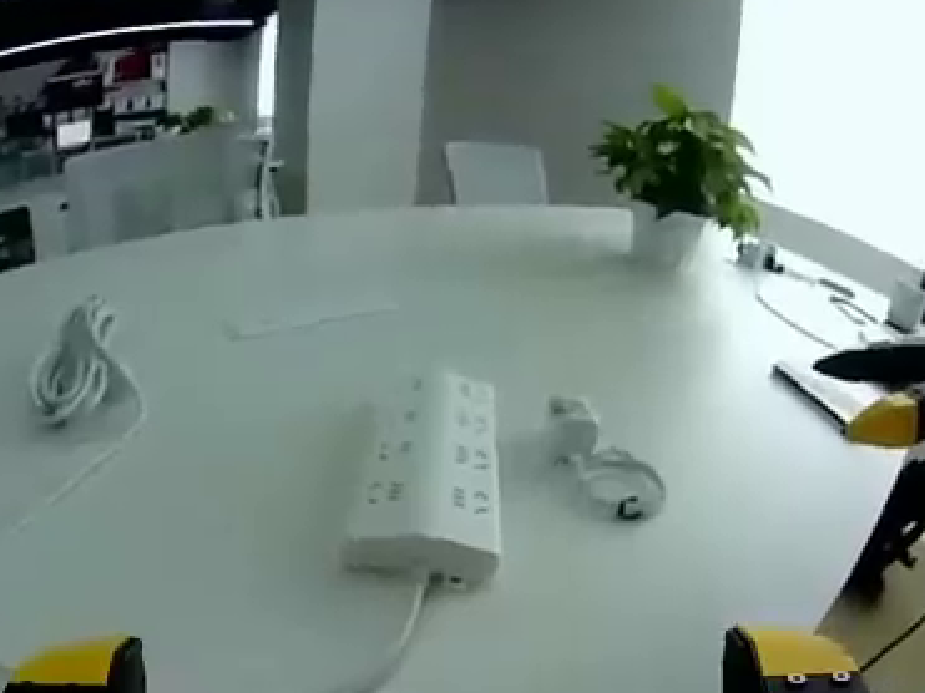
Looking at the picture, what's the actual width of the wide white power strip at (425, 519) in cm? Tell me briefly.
About 8.9 cm.
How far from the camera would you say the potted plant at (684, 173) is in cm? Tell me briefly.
Its depth is about 81.9 cm.
